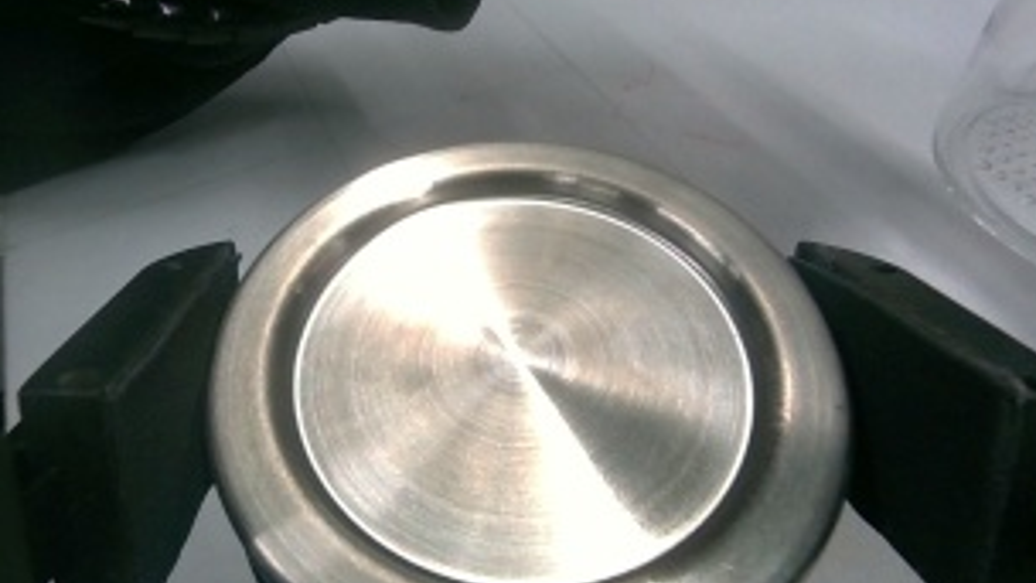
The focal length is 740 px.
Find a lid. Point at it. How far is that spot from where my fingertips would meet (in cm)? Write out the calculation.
Where the fingertips would meet: pixel (503, 288), depth ≈ 11.2 cm
Lid: pixel (529, 414), depth ≈ 7.6 cm
Ahead = object depth − fingertip depth = 7.6 − 11.2 = -3.6 cm
Right of the fingertips ≈ 0.0 cm
Down from the fingertips ≈ 1.1 cm
Distance = √(ahead² + right² + down²) = √((-3.6)² + 0.0² + 1.1²) = 3.8 cm
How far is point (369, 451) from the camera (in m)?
0.07
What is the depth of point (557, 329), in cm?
8.1
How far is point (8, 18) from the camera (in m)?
0.19
